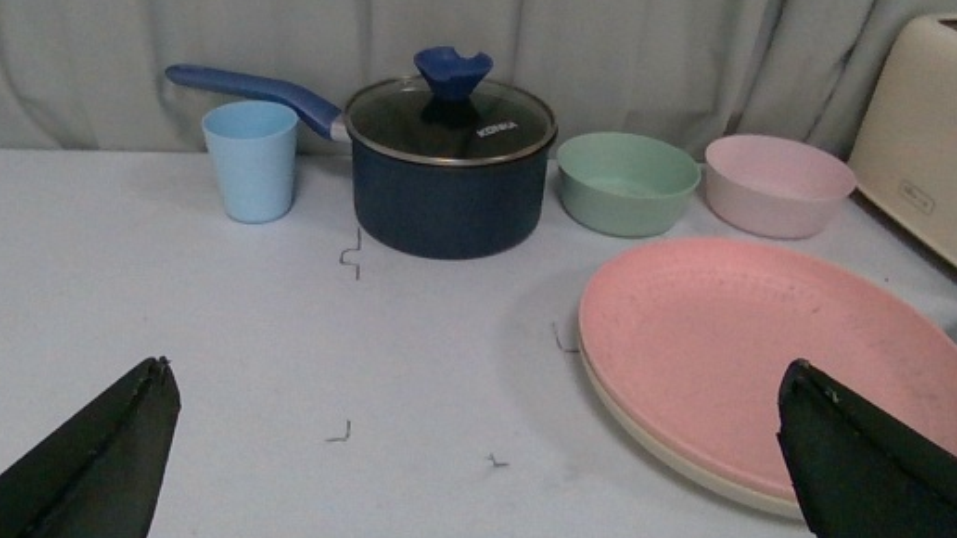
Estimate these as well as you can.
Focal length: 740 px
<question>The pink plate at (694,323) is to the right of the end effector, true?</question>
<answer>yes</answer>
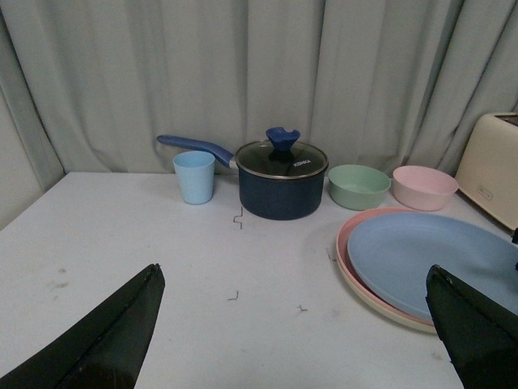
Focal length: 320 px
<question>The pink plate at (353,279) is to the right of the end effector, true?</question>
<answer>yes</answer>
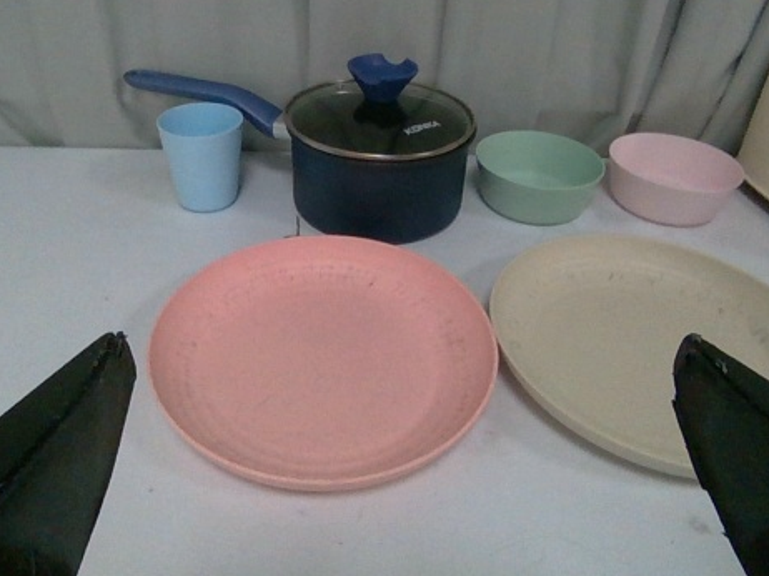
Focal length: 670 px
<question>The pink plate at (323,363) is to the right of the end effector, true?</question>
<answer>no</answer>
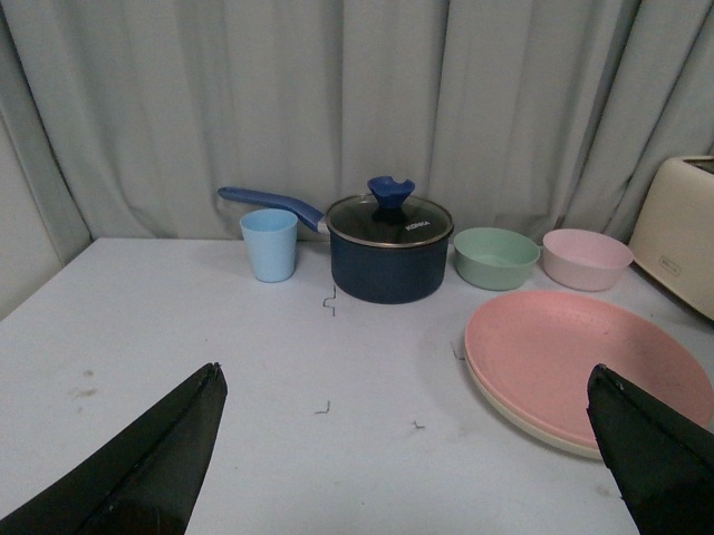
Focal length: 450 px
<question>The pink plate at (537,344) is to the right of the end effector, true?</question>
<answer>yes</answer>
